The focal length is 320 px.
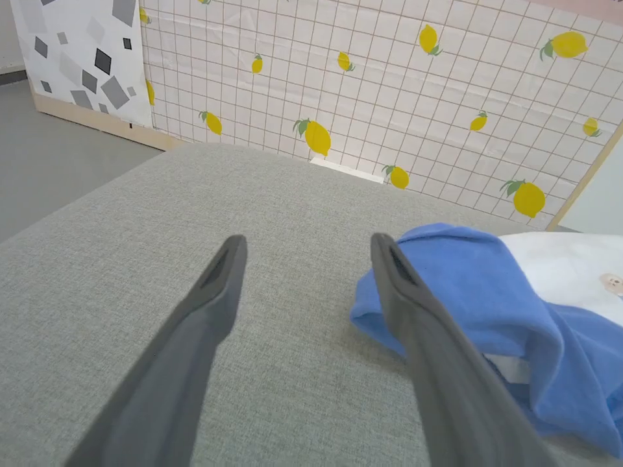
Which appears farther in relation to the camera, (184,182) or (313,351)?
(184,182)

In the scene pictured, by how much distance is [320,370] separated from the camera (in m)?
0.20

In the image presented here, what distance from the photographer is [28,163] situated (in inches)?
36.51

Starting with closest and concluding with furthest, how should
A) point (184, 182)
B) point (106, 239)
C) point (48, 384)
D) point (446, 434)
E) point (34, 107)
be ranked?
point (446, 434) < point (48, 384) < point (106, 239) < point (184, 182) < point (34, 107)

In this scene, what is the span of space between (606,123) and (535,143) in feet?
0.47

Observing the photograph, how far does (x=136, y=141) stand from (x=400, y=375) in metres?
1.21

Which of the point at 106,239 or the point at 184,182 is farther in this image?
the point at 184,182

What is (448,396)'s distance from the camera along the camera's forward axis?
6.9cm

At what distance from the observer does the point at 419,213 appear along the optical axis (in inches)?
14.61

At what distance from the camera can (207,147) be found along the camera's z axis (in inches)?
17.17

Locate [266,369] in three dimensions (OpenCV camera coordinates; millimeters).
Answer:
(-27, 81, 192)

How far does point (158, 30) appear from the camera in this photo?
84.9cm

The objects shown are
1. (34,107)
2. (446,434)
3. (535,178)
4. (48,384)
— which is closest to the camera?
(446,434)

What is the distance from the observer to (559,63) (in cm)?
67.4

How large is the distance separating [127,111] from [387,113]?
0.86 m

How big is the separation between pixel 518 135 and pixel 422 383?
884mm

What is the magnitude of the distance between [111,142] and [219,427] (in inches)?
48.12

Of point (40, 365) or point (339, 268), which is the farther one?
point (339, 268)

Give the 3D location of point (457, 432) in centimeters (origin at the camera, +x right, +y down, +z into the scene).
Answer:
(2.8, 3.9, 6.3)

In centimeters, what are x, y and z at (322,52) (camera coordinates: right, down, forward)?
(2.7, -45.5, 78.2)

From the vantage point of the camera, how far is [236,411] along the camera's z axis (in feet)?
0.56

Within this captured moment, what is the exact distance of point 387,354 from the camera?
21.2 centimetres

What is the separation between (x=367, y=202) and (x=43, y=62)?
4.306 feet
